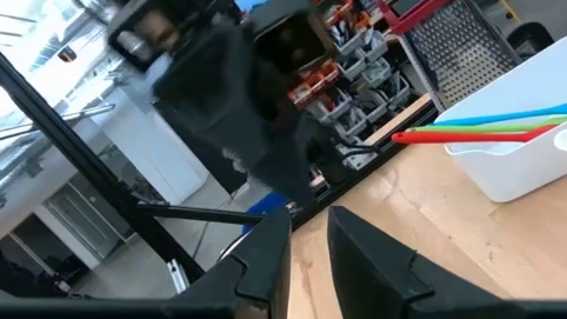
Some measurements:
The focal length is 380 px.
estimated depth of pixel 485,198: 0.46 m
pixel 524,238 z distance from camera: 0.38 m
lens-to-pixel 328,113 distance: 2.37 m
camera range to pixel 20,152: 4.46 m
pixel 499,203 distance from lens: 0.44 m
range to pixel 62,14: 3.78 m
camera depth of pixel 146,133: 4.85 m
